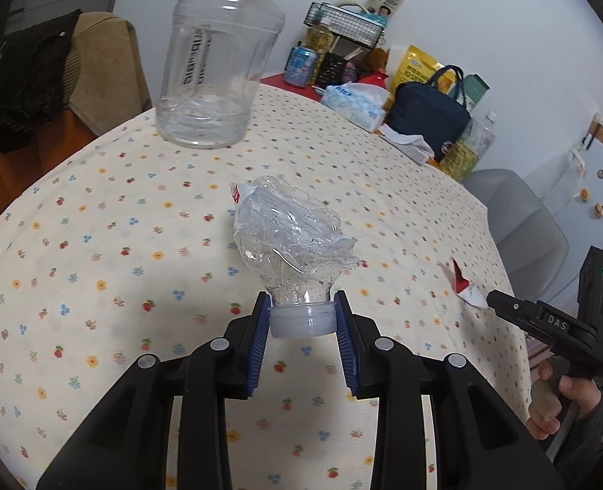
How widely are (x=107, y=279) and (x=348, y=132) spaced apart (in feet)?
1.489

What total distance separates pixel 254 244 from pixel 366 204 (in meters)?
0.218

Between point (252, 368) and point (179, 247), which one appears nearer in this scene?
point (252, 368)

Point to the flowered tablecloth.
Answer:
(99, 260)

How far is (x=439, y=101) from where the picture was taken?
51.4 centimetres

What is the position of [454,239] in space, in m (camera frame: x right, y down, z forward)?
(0.242, -0.007, 0.339)

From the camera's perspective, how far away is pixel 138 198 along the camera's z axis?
0.173m

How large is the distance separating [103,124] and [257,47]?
30.0cm

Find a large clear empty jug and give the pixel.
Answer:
[215, 67]

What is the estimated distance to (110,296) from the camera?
12.0 cm

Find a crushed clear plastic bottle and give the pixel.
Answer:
(290, 235)

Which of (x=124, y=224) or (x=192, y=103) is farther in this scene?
(x=192, y=103)

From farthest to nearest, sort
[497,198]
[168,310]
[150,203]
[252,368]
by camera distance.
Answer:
[497,198], [150,203], [168,310], [252,368]

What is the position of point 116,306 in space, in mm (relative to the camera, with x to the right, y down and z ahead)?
(-114, 40, 118)

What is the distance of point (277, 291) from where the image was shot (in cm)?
10.9

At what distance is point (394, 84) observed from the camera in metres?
0.654

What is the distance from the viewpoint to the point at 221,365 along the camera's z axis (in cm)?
6.9

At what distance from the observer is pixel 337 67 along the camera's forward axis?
0.649 meters

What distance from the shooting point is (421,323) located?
203 mm

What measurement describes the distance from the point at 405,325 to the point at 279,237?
155mm
